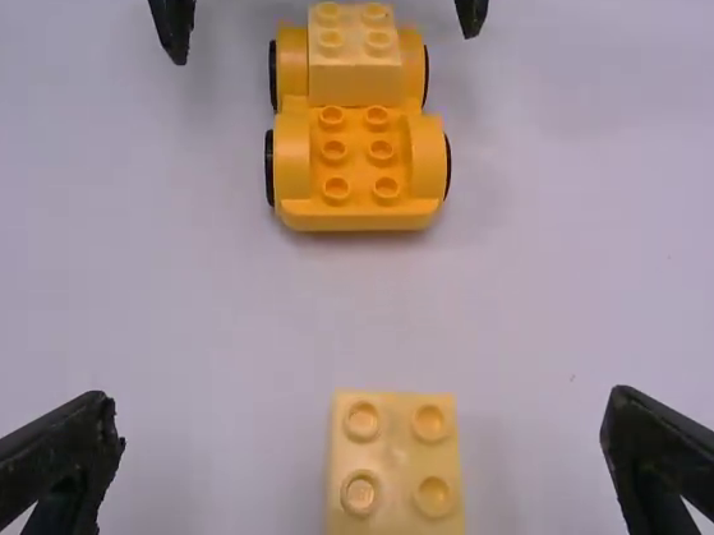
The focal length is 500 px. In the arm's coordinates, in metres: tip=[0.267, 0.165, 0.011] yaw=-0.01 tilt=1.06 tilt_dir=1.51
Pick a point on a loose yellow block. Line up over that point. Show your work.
Loose yellow block: pixel (394, 466)
Spot straight below the gripper: (348, 450)
Offset right in the image ≈ 0.011 m
Offset up in the image ≈ -0.004 m
Image right, in the arm's axes = (cos(yaw), sin(yaw)) = (cos(-0.01), sin(-0.01)) = (1.000, -0.010)
Image up, in the arm's axes = (-sin(yaw), cos(yaw)) = (0.010, 1.000)
Move = offset right * image right + offset up * image up = 0.011 * (1.000, -0.010) + (-0.004) * (0.010, 1.000) = (0.011, -0.004) m
Goal = tip + move = (0.267, 0.165) + (0.011, -0.004) = (0.278, 0.161) m
Length of the move = sqrt(0.011^2 + (-0.004)^2) = 0.012 m
Lined up already (within 0.02 m)? 0.012 < 0.02, so yes
